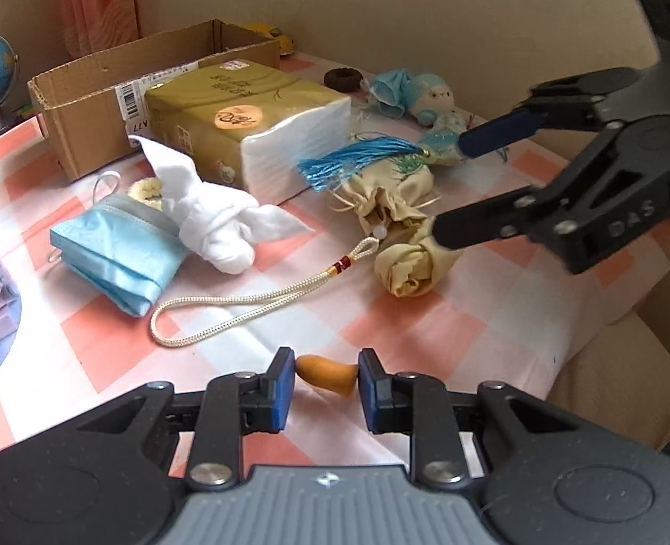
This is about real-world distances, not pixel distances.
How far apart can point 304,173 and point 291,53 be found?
32.8 centimetres

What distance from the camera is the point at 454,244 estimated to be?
0.166m

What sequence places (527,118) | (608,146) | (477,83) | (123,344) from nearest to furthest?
(608,146) < (123,344) < (527,118) < (477,83)

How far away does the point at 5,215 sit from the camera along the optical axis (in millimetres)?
244

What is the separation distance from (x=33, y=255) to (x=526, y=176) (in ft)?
1.278

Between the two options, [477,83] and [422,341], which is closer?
[422,341]

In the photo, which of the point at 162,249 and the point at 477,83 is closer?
the point at 162,249

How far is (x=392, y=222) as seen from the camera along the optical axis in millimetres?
220

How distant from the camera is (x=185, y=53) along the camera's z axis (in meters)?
0.378

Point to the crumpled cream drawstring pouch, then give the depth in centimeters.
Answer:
(385,193), 20.7 centimeters

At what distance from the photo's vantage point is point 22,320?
7.21 inches

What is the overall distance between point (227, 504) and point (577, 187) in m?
0.146

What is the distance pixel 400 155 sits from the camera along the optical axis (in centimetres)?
25.6

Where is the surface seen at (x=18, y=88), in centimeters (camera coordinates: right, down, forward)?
(-95.9, -55.1, 80.9)

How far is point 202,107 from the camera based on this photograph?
0.745 ft

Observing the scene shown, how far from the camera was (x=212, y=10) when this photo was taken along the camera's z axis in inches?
21.85

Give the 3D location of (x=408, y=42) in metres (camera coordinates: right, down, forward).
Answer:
(0.085, -0.262, 0.392)

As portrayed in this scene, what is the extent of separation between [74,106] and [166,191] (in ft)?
0.445
